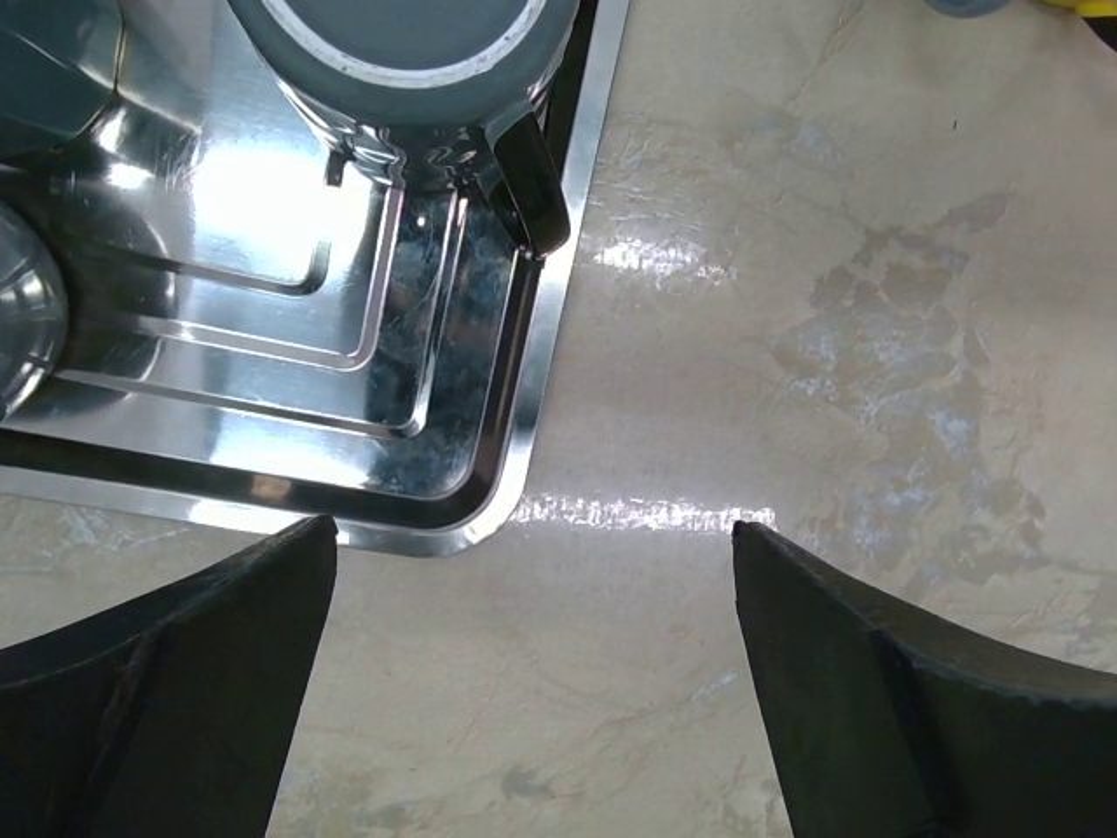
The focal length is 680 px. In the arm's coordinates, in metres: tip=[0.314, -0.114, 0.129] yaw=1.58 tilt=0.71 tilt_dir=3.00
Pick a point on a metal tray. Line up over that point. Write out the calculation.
Metal tray: at (304, 339)
Where the gripper would land: (506, 449)
Offset right in the picture ≈ -0.072 m
Offset up in the picture ≈ 0.041 m
Picture right, in the arm's axes = (cos(yaw), sin(yaw)) = (cos(1.58), sin(1.58)) = (-0.009, 1.000)
Picture up, in the arm's axes = (-sin(yaw), cos(yaw)) = (-1.000, -0.009)
Move = offset right × picture right + offset up × picture up = -0.072 × (-0.009, 1.000) + 0.041 × (-1.000, -0.009) = (-0.040, -0.072) m
Target = tip + move = (0.314, -0.114) + (-0.040, -0.072) = (0.274, -0.186) m
Distance to move = √((-0.040)² + (-0.072)²) = 0.082 m
Already lined up (within 0.02 m)? 0.082 ≥ 0.02, so no
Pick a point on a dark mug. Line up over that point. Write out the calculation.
Dark mug: at (424, 91)
Where the gripper would land: (506, 449)
Offset right in the picture ≈ -0.022 m
Offset up in the picture ≈ 0.098 m
Picture right, in the arm's axes = (cos(yaw), sin(yaw)) = (cos(1.58), sin(1.58)) = (-0.009, 1.000)
Picture up, in the arm's axes = (-sin(yaw), cos(yaw)) = (-1.000, -0.009)
Move = offset right × picture right + offset up × picture up = -0.022 × (-0.009, 1.000) + 0.098 × (-1.000, -0.009) = (-0.098, -0.023) m
Target = tip + move = (0.314, -0.114) + (-0.098, -0.023) = (0.216, -0.137) m
Distance to move = √((-0.098)² + (-0.023)²) = 0.101 m
Already lined up (within 0.02 m)? 0.101 ≥ 0.02, so no
